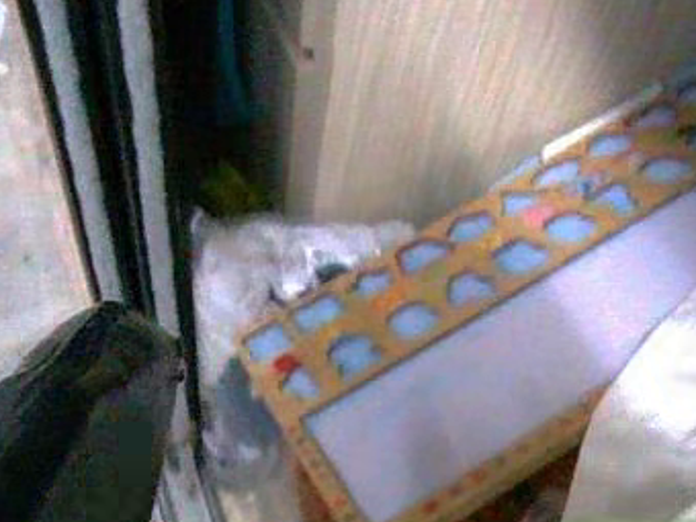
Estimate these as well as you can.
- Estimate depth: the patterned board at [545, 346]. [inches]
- 15.8 inches.
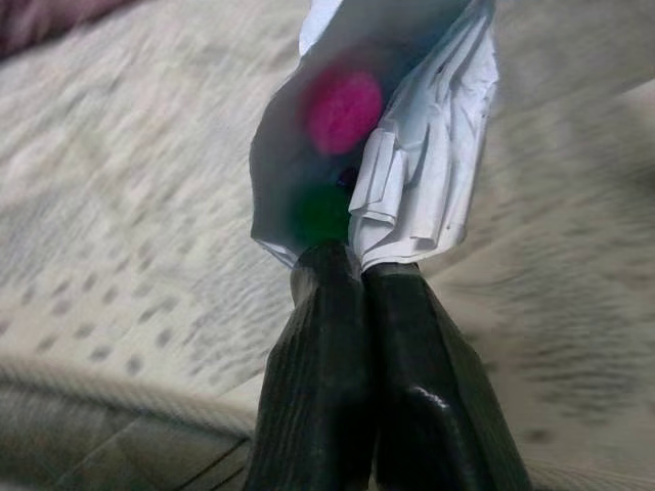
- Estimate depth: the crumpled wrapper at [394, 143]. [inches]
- 3.8 inches.
